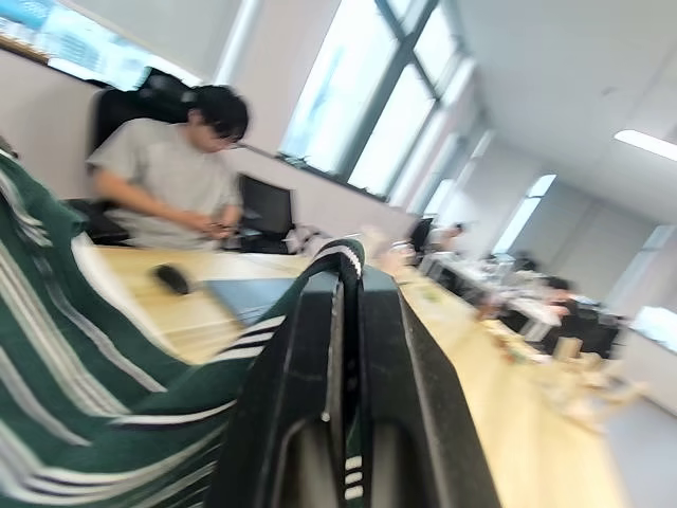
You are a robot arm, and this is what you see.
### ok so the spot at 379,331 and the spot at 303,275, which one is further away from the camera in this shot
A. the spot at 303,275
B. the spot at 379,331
A. the spot at 303,275

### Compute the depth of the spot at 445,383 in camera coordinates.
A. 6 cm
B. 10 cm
A. 6 cm

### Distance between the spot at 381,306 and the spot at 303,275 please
3 cm.

